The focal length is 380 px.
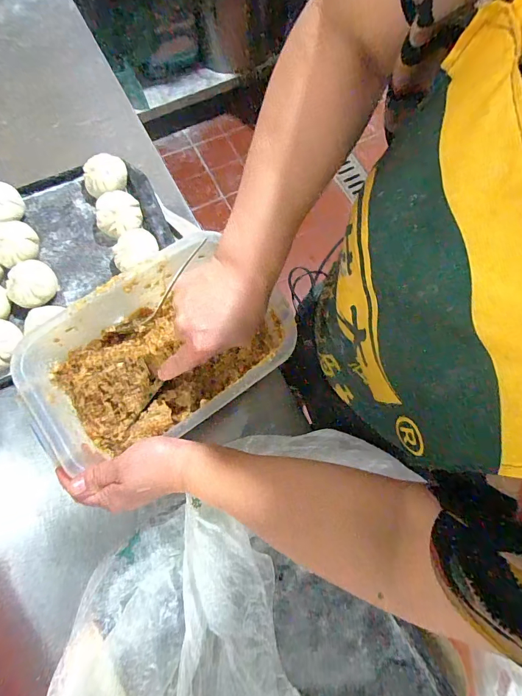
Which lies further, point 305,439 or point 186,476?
point 305,439

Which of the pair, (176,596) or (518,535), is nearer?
(518,535)

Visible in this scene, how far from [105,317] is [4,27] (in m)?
0.70

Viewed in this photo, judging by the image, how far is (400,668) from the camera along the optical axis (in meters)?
0.40

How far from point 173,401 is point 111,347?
4.96 inches

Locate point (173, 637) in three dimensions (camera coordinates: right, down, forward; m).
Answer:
(-0.085, 0.281, 0.363)

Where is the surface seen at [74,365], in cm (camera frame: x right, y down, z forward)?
(-23.0, 2.1, 45.9)

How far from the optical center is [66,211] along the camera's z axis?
0.60 metres

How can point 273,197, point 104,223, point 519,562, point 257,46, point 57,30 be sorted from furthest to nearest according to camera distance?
point 257,46, point 57,30, point 104,223, point 273,197, point 519,562

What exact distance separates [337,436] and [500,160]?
0.33 m

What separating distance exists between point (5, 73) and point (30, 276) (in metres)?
0.46

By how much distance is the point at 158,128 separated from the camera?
147.5 centimetres

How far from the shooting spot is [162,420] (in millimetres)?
382

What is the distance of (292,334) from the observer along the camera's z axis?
1.370 ft

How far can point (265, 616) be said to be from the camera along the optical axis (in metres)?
0.35

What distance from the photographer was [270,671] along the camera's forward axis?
0.35 m

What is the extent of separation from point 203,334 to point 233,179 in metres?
1.34

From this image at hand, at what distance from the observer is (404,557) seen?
0.807ft

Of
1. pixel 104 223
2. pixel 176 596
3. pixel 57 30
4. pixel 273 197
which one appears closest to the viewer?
pixel 273 197

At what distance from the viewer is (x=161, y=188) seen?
24.45 inches

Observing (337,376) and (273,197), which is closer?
(273,197)

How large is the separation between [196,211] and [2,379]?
1.07 meters

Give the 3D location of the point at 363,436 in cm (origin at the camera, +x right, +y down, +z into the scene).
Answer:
(12.2, 10.5, 44.6)
